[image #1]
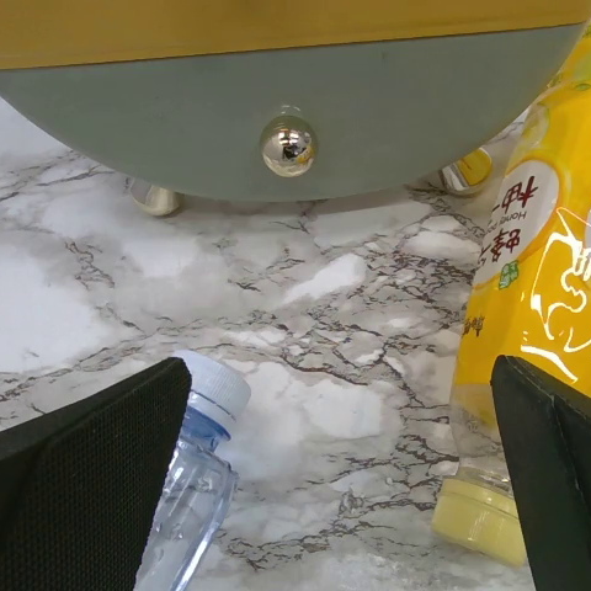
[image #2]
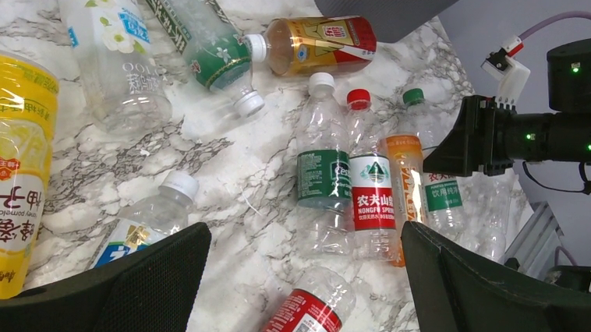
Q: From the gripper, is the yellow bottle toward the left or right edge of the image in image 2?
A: Left.
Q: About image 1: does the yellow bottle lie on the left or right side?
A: Right.
